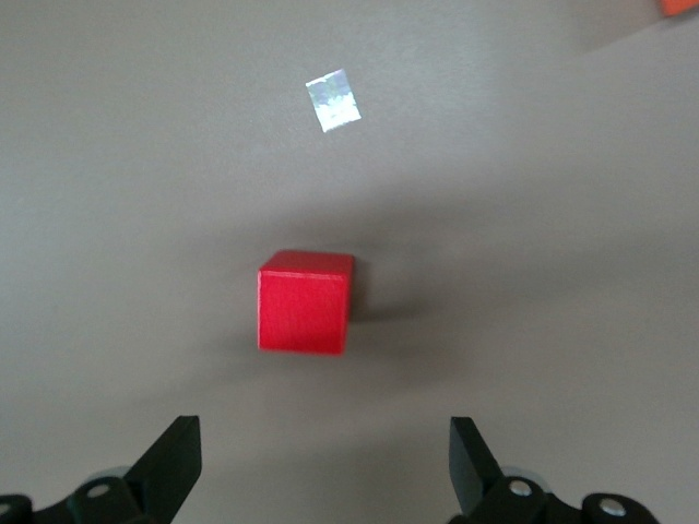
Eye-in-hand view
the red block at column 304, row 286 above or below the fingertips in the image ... Above
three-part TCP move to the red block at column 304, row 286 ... Left 1.6cm, up 4.6cm, forward 7.0cm
